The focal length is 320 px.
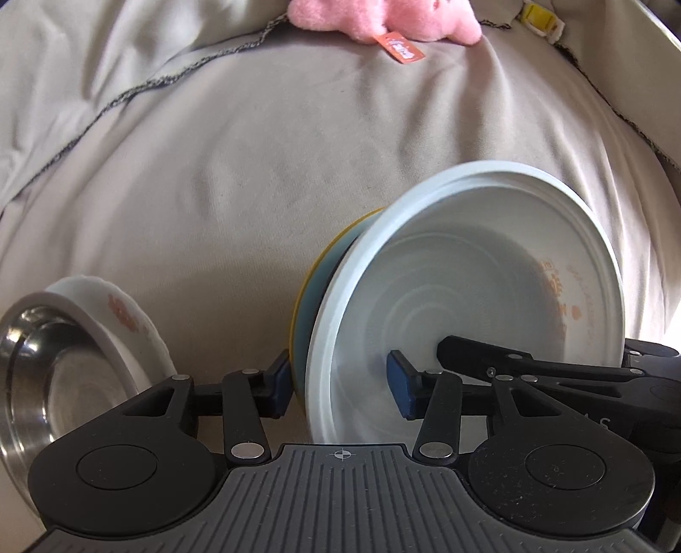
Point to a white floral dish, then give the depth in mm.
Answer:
(122, 324), 168 mm

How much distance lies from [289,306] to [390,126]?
0.559 ft

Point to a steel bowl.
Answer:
[45,374]

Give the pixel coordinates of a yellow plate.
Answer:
[310,280]

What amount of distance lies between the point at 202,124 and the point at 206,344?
0.616 feet

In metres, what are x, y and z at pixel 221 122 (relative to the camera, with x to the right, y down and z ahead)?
(-0.104, -0.134, 0.244)

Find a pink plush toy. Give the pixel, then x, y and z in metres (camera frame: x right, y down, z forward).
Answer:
[382,18], at (0.045, -0.278, 0.261)

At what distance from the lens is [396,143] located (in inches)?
9.69

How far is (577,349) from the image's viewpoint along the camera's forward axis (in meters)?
0.122

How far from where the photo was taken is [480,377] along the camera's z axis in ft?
0.430

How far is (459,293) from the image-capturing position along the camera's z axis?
148 millimetres

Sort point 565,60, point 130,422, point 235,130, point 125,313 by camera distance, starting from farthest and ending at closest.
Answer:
point 565,60 → point 235,130 → point 125,313 → point 130,422

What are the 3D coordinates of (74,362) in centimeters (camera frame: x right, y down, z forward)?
(-19.3, 6.1, 16.6)

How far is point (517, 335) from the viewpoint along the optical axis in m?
0.144

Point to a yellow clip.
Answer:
(541,16)

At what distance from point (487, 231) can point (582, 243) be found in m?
0.046

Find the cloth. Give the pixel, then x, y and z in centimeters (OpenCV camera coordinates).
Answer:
(211, 170), at (-10.3, -8.5, 23.1)

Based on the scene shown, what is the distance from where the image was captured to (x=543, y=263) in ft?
0.422

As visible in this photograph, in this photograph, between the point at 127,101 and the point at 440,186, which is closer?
the point at 440,186

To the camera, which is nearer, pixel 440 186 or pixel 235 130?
pixel 440 186

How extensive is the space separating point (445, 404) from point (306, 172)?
0.201 meters

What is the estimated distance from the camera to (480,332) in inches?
5.90

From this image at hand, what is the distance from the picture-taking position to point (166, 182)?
0.227m
